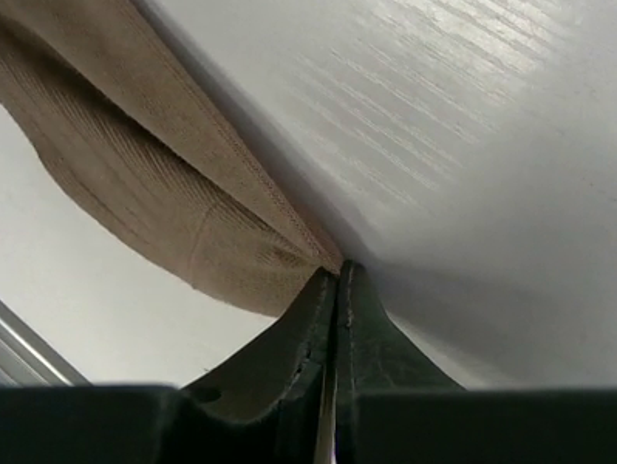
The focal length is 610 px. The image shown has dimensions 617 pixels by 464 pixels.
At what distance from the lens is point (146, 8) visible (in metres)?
0.147

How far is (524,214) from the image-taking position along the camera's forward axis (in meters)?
0.117

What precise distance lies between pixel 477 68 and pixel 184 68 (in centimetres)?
7.4

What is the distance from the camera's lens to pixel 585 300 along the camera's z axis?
0.118 metres

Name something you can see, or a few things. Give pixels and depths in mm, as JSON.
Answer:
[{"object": "sock", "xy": [98, 133], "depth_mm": 172}]

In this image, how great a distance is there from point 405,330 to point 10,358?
8.99 inches

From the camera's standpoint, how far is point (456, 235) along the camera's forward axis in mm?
128

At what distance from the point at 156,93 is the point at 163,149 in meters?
0.015

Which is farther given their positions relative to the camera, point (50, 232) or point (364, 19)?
point (50, 232)

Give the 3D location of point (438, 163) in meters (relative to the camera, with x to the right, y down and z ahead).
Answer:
(0.026, -0.014, 0.122)

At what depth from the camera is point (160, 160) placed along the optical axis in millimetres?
164

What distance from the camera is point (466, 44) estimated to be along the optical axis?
0.107 meters

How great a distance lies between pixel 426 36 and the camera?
0.363 ft

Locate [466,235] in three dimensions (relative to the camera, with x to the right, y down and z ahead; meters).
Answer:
(0.033, 0.001, 0.127)

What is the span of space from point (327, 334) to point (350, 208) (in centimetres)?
4.4

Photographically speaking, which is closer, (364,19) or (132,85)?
(364,19)

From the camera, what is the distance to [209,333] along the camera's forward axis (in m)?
0.199

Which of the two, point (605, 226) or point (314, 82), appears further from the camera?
point (314, 82)
